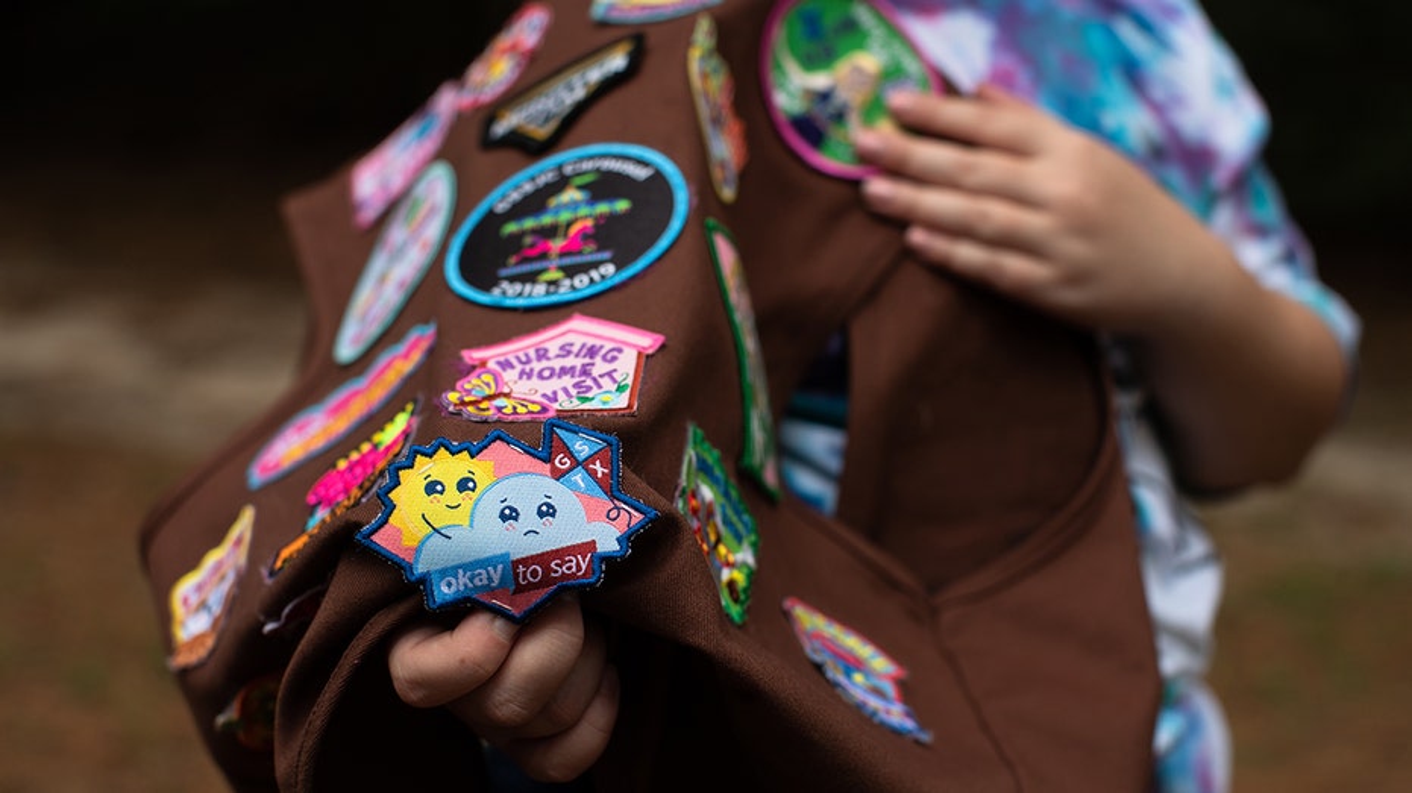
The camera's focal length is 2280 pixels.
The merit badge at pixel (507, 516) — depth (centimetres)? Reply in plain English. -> The merit badge at pixel (507, 516) sits 56.6 centimetres from the camera.
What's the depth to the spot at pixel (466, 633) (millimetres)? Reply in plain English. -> The z-distance from the camera to the spot at pixel (466, 633) is 565 millimetres.
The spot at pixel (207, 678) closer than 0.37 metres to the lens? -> no
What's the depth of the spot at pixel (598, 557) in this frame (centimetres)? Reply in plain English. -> The depth of the spot at pixel (598, 557) is 56.2 centimetres.
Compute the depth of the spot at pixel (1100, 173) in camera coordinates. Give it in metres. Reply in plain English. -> The range from the camera to the spot at pixel (1100, 173) is 0.797 metres.
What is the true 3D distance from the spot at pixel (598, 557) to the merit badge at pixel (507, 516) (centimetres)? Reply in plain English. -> The spot at pixel (598, 557) and the merit badge at pixel (507, 516) are 2.5 centimetres apart.
